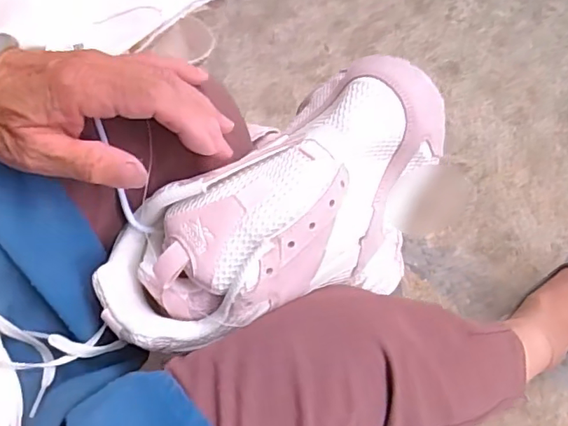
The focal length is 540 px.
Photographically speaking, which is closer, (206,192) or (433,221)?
(206,192)

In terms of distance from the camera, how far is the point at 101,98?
269mm

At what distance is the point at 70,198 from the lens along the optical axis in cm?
32.1

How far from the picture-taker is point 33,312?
0.34 m

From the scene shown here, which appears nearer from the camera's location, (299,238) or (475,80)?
(299,238)

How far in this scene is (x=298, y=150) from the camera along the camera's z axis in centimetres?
31.5

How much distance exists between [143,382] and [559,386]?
0.56 meters

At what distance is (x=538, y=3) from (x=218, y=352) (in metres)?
0.93

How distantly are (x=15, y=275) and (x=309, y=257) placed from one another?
0.18 metres

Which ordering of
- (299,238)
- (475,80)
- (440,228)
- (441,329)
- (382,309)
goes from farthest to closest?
(475,80)
(440,228)
(441,329)
(382,309)
(299,238)

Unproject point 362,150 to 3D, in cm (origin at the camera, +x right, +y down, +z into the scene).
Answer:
(4.5, -3.6, 31.4)

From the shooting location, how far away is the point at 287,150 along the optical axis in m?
0.32

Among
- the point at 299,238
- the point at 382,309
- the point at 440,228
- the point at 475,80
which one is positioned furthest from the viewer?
the point at 475,80

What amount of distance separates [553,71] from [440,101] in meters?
0.65

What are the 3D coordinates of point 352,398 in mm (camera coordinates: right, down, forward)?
(36, 97, 284)

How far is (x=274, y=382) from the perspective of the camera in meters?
0.28

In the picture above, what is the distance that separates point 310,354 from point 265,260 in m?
0.06

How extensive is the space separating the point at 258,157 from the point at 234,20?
0.64 m

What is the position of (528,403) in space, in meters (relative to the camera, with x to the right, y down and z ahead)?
(0.290, 0.226, 0.644)

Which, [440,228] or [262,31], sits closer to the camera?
[440,228]

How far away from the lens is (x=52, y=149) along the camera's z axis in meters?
0.27

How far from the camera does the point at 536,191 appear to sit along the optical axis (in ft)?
2.52

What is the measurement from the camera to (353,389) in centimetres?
28.4
